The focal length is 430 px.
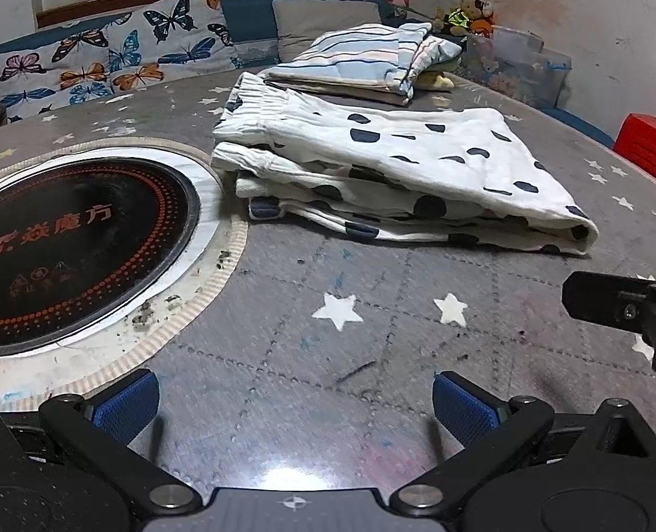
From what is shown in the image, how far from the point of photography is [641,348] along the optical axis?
19.2 cm

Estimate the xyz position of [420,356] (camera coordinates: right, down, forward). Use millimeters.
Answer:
(42, 41, 189)

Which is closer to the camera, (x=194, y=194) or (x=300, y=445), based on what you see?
(x=300, y=445)

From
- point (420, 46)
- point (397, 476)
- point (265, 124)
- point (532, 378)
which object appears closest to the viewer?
point (397, 476)

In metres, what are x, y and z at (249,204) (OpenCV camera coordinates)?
(-0.048, -0.038, 0.259)

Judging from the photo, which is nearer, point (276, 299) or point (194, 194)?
point (276, 299)

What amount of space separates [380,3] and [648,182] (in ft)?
6.680

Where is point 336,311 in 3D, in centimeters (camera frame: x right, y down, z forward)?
(0.4, 2.2, 20.8)

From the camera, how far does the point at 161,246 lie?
0.812 feet

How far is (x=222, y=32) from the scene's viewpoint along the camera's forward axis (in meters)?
1.647

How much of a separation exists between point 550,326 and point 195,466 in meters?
0.184

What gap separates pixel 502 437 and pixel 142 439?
132mm

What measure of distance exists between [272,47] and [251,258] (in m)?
1.925

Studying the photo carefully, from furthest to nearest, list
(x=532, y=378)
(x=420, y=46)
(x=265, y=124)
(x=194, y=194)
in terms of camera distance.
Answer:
(x=420, y=46), (x=194, y=194), (x=265, y=124), (x=532, y=378)

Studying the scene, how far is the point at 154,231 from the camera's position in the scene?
0.262 meters

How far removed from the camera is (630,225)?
296 mm

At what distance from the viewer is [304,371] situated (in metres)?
0.179

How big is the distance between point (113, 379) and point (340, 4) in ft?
7.013

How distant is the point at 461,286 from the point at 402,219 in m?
0.060

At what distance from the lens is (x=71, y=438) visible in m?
0.071

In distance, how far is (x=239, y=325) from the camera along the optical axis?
0.198 meters

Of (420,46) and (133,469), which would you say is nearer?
(133,469)

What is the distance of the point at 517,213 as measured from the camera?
240 millimetres
